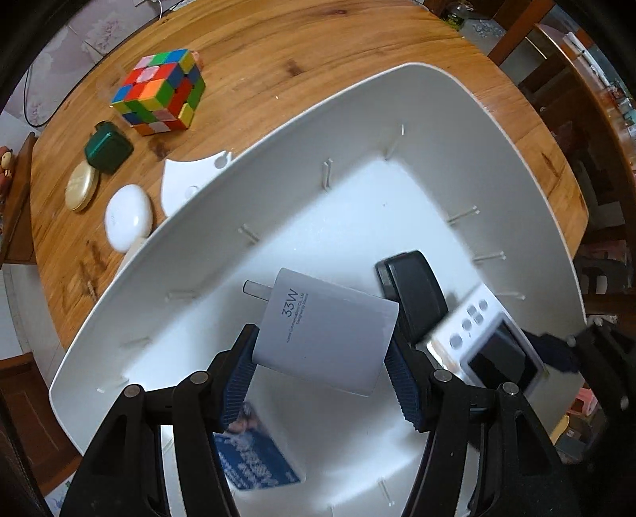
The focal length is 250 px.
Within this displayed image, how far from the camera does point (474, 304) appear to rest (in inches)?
4.60

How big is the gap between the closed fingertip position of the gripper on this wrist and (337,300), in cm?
4.1

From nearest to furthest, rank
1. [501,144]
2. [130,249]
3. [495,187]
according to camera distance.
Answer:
[501,144], [495,187], [130,249]

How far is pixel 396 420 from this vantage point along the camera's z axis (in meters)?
0.15

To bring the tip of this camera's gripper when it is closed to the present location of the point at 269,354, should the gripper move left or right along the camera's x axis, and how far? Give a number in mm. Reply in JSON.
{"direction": "left", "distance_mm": 19}

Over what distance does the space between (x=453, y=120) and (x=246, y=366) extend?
156 millimetres

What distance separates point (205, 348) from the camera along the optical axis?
15.0cm

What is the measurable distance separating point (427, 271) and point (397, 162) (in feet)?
0.27

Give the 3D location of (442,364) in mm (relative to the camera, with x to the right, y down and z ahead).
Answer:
(66, 53, 112)

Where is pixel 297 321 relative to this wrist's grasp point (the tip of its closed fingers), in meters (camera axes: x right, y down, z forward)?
(-0.008, -0.013, -0.037)

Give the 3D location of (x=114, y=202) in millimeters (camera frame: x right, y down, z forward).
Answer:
(-155, -48, 132)

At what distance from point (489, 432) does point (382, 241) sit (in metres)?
0.13

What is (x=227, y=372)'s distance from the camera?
0.261 feet

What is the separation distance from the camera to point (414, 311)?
13.5cm

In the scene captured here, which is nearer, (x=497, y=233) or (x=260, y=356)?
(x=260, y=356)

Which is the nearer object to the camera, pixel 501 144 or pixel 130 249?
pixel 501 144

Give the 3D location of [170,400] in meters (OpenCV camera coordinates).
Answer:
(-0.052, 0.047, 0.064)

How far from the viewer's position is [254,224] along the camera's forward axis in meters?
0.13

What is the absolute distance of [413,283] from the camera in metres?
0.14

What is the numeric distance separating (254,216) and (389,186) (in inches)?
3.79

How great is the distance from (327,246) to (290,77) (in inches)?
5.99

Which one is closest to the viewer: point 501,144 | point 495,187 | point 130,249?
point 501,144

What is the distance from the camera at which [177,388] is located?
0.211 ft

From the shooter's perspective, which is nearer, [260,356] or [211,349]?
[260,356]

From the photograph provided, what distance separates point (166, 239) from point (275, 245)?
0.08 m

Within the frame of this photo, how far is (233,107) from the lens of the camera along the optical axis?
16.0 centimetres

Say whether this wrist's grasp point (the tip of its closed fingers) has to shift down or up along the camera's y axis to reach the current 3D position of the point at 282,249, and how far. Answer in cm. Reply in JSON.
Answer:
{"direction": "up", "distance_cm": 4.6}
